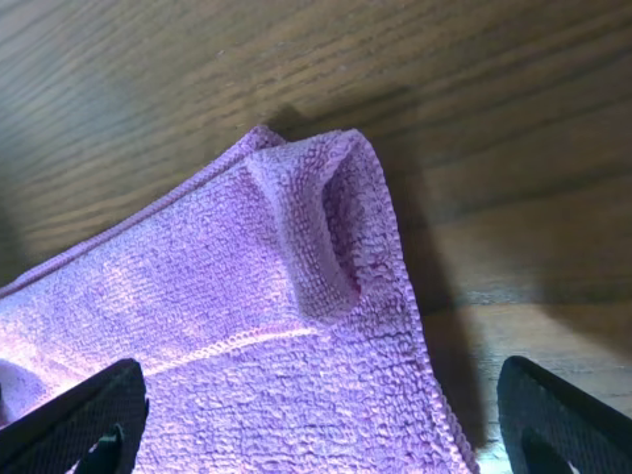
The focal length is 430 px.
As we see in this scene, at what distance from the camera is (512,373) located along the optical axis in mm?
86

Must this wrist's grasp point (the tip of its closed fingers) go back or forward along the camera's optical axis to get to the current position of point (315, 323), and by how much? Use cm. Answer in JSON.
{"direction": "forward", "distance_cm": 3.6}

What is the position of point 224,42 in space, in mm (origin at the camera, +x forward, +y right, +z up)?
(167, -36, 76)

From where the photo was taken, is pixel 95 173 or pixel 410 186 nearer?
pixel 410 186

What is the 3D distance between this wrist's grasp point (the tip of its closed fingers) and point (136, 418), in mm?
40

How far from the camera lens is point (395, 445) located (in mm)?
128

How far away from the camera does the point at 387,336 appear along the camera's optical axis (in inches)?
4.95

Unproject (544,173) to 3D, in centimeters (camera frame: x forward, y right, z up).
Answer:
(11.4, 6.1, 1.7)

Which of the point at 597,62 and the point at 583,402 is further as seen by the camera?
the point at 597,62

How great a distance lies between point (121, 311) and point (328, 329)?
9.0cm

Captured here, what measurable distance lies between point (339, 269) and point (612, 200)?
0.073 metres

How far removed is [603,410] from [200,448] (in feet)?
0.499

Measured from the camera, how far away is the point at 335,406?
139 millimetres

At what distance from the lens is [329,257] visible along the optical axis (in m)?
0.123

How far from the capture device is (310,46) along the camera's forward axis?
0.148m

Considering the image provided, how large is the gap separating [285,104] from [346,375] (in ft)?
0.314

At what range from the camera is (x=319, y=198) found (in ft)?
0.398

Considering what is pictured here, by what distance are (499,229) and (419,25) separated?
0.066 meters

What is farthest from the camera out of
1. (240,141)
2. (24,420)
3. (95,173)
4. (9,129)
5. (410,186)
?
(9,129)

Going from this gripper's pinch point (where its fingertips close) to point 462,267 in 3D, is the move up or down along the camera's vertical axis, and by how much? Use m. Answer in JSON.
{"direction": "up", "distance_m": 0.025}

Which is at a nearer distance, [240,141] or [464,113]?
[464,113]

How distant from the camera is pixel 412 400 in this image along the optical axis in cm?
12.3

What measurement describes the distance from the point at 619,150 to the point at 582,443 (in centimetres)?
7.6

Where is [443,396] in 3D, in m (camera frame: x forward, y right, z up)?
(0.119, 0.036, -0.045)

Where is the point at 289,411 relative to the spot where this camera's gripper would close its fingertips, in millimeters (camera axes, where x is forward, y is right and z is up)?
(54, -9, -26)

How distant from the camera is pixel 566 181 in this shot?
0.365 feet

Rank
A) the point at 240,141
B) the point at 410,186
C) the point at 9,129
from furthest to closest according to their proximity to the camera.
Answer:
1. the point at 9,129
2. the point at 240,141
3. the point at 410,186
